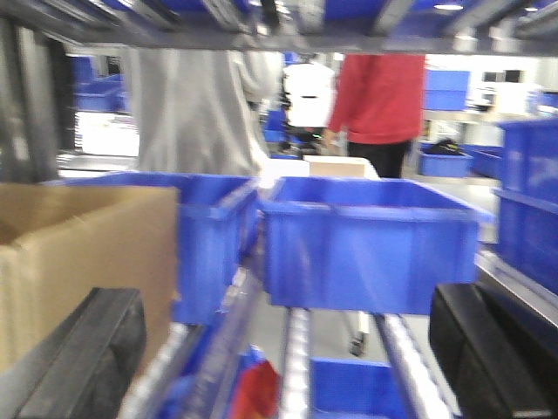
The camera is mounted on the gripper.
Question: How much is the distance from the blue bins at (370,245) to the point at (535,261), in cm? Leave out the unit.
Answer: 38

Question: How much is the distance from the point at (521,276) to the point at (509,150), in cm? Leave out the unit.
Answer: 25

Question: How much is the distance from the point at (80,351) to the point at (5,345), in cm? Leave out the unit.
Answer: 24

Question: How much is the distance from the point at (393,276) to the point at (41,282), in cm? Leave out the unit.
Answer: 50

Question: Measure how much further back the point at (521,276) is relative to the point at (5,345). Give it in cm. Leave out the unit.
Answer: 55

